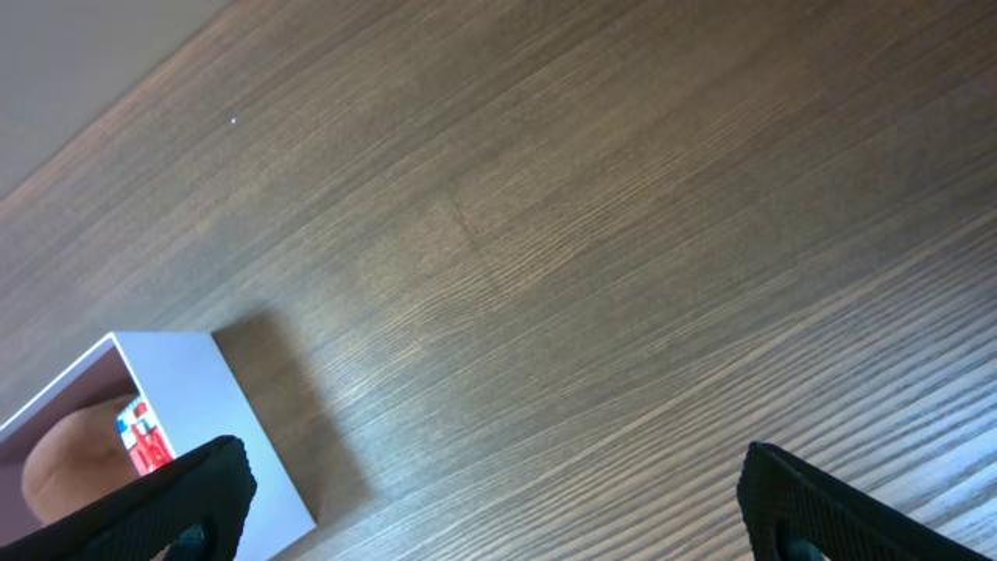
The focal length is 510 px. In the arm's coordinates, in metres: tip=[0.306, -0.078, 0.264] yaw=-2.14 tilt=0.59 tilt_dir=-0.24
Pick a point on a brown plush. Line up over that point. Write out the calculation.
Brown plush: pixel (78, 466)
Going straight down, the gripper lands at: (576, 374)
Gap right in the picture ≈ -0.354 m
Gap up in the picture ≈ -0.071 m
Picture right, in the arm's axes = (cos(yaw), sin(yaw)) = (cos(-2.14), sin(-2.14)) = (-0.539, -0.842)
Picture up, in the arm's axes = (-sin(yaw), cos(yaw)) = (0.842, -0.539)
Move = gap right × picture right + gap up × picture up = -0.354 × (-0.539, -0.842) + (-0.071) × (0.842, -0.539) = (0.131, 0.336) m
Goal = tip + move = (0.306, -0.078) + (0.131, 0.336) = (0.437, 0.258) m
Distance to move = √(0.131² + 0.336²) = 0.361 m
Already lined up (within 0.02 m)? 0.361 ≥ 0.02, so no
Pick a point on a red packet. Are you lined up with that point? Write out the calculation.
Red packet: pixel (140, 430)
Going straight down, the gripper lands at: (576, 374)
Gap right in the picture ≈ -0.308 m
Gap up in the picture ≈ -0.044 m
Picture right, in the arm's axes = (cos(yaw), sin(yaw)) = (cos(-2.14), sin(-2.14)) = (-0.539, -0.842)
Picture up, in the arm's axes = (-sin(yaw), cos(yaw)) = (0.842, -0.539)
Move = gap right × picture right + gap up × picture up = -0.308 × (-0.539, -0.842) + (-0.044) × (0.842, -0.539) = (0.129, 0.283) m
Goal = tip + move = (0.306, -0.078) + (0.129, 0.283) = (0.435, 0.205) m
Distance to move = √(0.129² + 0.283²) = 0.311 m
Lined up (within 0.02 m)? 0.311 ≥ 0.02, so no
